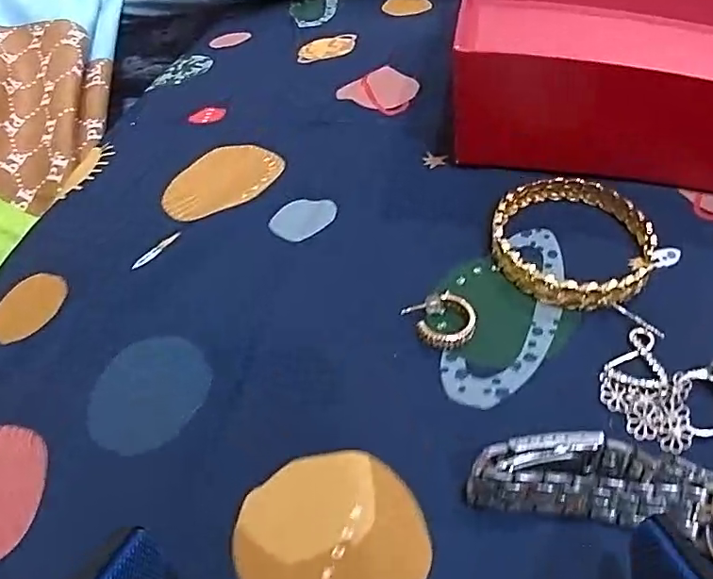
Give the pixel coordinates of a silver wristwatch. (x=637, y=491)
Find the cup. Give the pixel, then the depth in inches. No cup in view.
